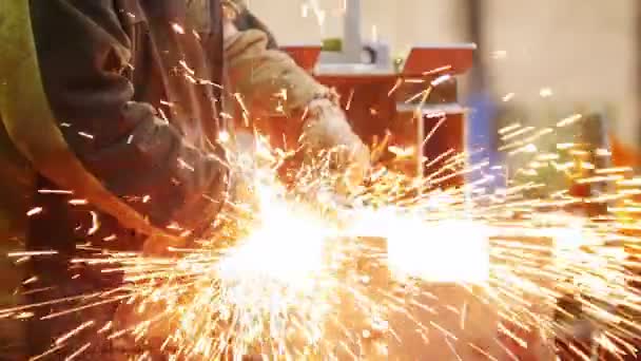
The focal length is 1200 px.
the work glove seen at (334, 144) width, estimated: 12 centimetres
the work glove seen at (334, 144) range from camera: 251 centimetres
